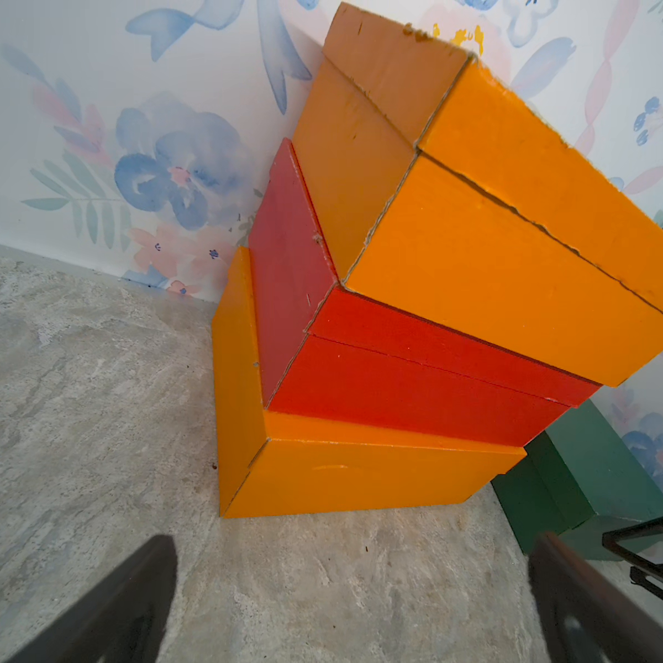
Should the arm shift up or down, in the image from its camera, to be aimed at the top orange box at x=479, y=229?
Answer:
up
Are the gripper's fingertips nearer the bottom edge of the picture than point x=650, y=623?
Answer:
no
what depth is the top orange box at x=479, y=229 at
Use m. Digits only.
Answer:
0.208
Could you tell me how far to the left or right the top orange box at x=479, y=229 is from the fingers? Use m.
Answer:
right by 0.069
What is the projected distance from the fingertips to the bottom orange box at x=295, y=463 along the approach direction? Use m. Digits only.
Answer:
0.162
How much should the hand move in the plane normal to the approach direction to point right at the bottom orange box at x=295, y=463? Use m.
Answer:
left by 0.049 and down by 0.131
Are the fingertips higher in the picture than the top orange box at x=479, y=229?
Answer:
no
